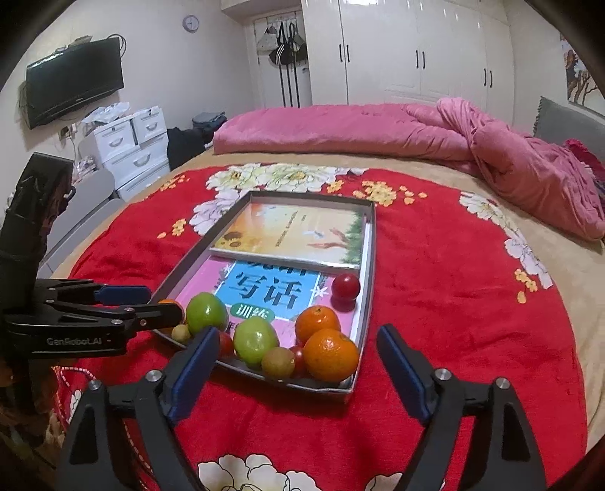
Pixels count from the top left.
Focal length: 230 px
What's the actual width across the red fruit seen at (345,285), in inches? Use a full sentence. Side to side, the width of the red fruit seen at (345,285) is about 1.2 in.
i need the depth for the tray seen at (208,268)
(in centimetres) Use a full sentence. The range from the camera to the tray seen at (208,268) is 29.8 cm.
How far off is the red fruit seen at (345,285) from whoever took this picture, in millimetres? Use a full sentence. In this image, the depth of the red fruit seen at (345,285) is roughly 231 mm.
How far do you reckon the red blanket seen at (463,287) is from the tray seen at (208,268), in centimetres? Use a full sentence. The tray seen at (208,268) lies at a distance from the red blanket seen at (463,287) of about 32.9 cm.
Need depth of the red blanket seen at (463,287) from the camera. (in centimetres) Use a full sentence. The distance from the camera to the red blanket seen at (463,287) is 23.0 cm.
